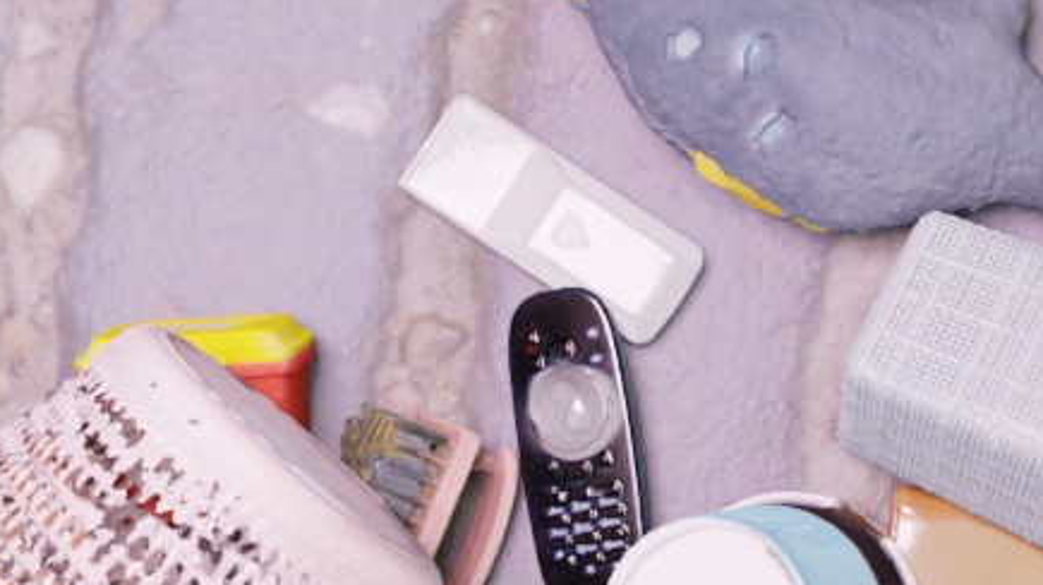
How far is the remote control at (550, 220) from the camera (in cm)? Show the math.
Edges: (426, 136), (680, 306)
Actual size across the view: about 12.6 cm
Size in the image = sqrt((680 - 426)^2 + (306 - 136)^2) = 306 px
Focal length: about 2200 px
Depth = focal length * actual size / size in the image = 2200 * 12.6 / 306 = 90.6 cm
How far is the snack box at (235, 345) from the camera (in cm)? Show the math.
Edges: (75, 359), (310, 424)
Actual size across the view: about 10.0 cm
Size in the image = sqrt((310 - 75)^2 + (424 - 359)^2) = 244 px
Depth = focal length * actual size / size in the image = 2200 * 10.0 / 244 = 90.2 cm
